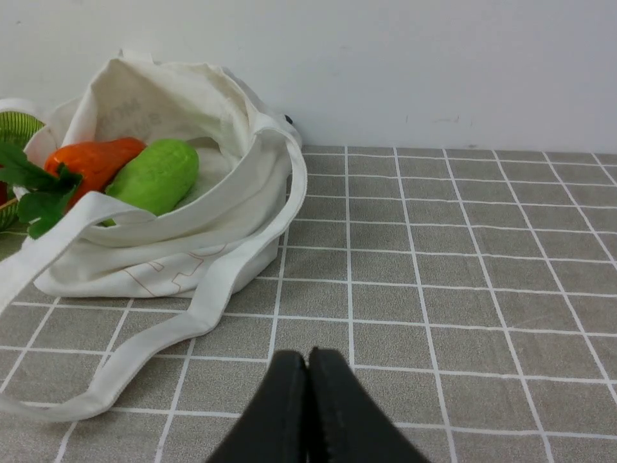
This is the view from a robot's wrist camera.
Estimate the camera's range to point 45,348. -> Approximately 34.3cm
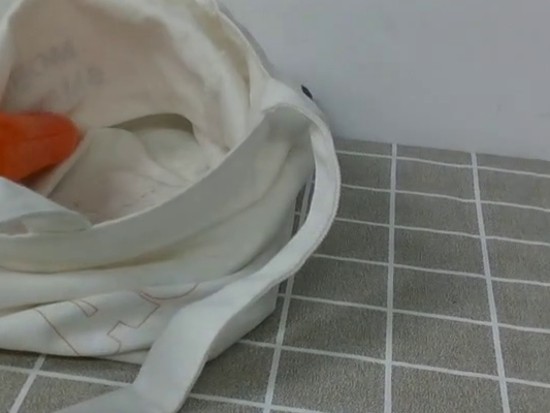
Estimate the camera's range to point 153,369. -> Approximately 37.6cm
